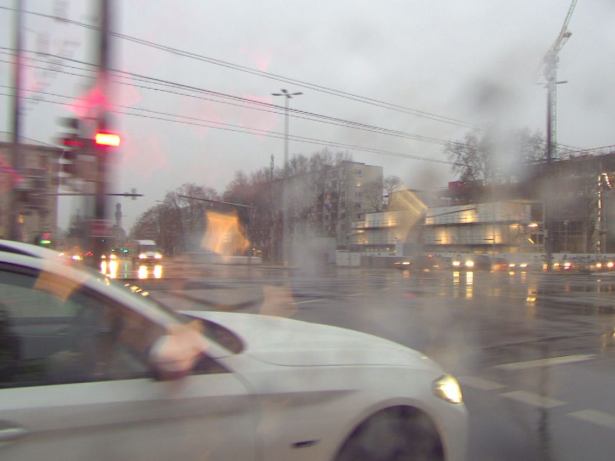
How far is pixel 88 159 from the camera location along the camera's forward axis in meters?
9.86

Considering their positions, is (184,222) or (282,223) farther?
(282,223)

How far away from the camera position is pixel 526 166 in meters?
79.3

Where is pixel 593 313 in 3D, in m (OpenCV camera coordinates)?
(21.01, 5.87, 39.07)

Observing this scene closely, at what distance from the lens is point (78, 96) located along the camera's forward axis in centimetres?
1026

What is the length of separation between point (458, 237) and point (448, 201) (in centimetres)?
538

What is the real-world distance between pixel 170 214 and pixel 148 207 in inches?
26.9

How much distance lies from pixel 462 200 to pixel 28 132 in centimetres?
6505

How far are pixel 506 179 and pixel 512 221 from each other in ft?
31.8

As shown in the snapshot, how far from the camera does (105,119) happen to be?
10074 mm

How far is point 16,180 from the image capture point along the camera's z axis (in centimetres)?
1865

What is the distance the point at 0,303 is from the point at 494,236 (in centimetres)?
7240

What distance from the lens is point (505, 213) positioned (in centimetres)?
7113

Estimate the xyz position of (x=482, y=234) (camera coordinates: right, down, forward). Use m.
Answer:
(23.64, 0.56, 72.22)

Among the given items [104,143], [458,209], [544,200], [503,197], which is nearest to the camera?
[104,143]

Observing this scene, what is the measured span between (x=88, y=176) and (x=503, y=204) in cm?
6765

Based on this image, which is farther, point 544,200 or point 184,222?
point 544,200

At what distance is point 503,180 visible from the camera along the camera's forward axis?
3103 inches

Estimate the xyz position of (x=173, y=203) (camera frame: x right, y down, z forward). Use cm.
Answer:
(-426, -81, 1726)

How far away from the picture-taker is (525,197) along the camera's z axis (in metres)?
71.7

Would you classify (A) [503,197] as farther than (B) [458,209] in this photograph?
No

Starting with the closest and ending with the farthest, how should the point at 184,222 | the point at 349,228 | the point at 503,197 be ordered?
the point at 184,222, the point at 349,228, the point at 503,197

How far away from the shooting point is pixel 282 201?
45080 mm
